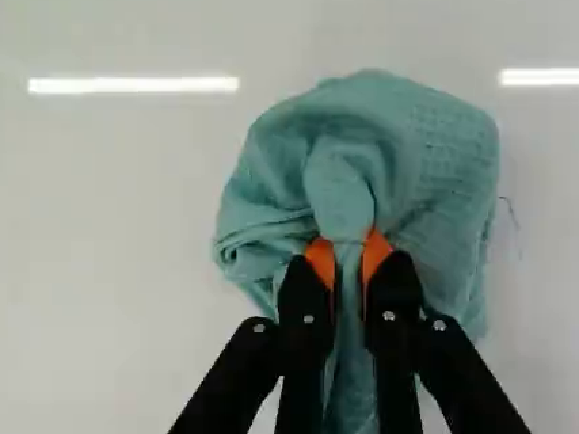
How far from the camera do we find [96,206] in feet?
0.872

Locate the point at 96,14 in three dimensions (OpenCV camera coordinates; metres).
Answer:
(-0.152, -0.162, 0.270)

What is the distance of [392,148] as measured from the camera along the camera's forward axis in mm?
144

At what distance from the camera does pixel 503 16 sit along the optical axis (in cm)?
18.4

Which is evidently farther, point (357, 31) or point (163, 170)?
point (163, 170)

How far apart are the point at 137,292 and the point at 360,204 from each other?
0.187 m

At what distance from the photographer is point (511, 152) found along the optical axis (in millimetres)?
184

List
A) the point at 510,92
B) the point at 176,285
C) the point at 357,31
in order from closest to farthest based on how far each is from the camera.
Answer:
the point at 510,92 < the point at 357,31 < the point at 176,285

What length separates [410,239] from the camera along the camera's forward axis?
0.161 metres

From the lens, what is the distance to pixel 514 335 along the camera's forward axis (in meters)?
0.184

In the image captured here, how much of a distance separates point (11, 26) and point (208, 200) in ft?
0.766

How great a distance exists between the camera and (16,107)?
28.8 centimetres

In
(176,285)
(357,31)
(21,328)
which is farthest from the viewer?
(21,328)

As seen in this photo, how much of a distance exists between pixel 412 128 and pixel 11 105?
319 millimetres

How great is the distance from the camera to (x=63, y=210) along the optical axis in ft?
0.898

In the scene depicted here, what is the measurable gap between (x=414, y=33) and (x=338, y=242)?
16.3 cm

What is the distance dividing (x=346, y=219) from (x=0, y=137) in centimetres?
30.2

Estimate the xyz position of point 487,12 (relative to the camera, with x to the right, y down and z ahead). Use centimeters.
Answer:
(13.2, -13.8, 18.7)

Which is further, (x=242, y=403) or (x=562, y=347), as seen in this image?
(x=562, y=347)

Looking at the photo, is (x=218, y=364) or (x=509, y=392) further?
(x=509, y=392)

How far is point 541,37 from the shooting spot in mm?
177

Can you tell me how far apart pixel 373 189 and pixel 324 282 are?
0.051m

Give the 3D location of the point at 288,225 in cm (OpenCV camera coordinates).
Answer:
(0.0, 0.4, 16.6)
